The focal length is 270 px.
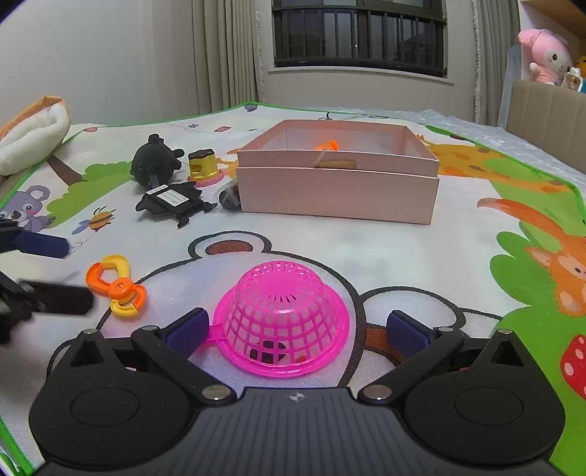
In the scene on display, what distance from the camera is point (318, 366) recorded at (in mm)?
118

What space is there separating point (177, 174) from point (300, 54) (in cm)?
195.3

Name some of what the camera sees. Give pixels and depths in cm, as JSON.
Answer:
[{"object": "pink toy strainer", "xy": [280, 315], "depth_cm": 11.4}]

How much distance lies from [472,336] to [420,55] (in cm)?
235.3

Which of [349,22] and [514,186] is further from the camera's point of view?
[349,22]

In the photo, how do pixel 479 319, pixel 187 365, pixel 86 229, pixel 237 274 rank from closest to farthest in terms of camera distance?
1. pixel 187 365
2. pixel 479 319
3. pixel 237 274
4. pixel 86 229

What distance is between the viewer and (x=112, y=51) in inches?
31.84

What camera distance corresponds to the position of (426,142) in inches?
21.58

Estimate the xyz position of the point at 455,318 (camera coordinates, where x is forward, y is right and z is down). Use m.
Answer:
(0.150, 0.101, 0.045)

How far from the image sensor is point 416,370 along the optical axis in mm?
62

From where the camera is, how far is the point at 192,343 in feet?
0.34

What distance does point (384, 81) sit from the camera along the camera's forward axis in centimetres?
175.0

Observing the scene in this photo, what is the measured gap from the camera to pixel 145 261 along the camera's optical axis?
8.56 inches

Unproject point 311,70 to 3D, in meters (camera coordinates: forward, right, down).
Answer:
(1.776, 0.103, -1.350)

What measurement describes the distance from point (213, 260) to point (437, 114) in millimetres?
1264

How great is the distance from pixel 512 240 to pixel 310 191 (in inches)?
8.61

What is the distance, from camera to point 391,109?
1.86 m

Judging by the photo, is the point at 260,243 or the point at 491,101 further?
the point at 491,101
